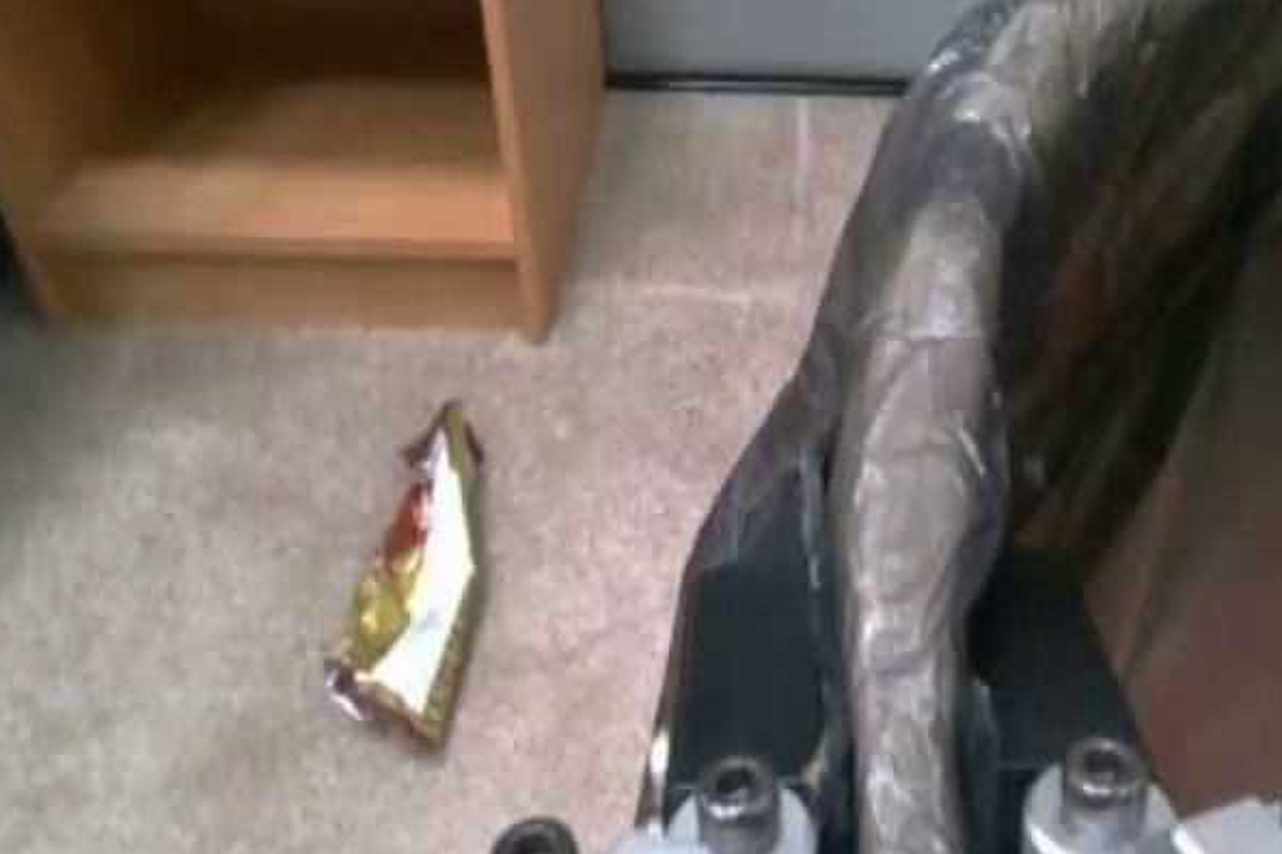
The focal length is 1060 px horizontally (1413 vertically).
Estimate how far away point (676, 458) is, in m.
0.76
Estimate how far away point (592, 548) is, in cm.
70.4
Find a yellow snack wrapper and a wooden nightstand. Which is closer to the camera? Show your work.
Yellow snack wrapper: at (417, 583), depth ~ 64.6 cm
Wooden nightstand: at (277, 46), depth ~ 98.2 cm
Depths: 64.6 < 98.2
Answer: yellow snack wrapper
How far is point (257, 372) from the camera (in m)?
0.80
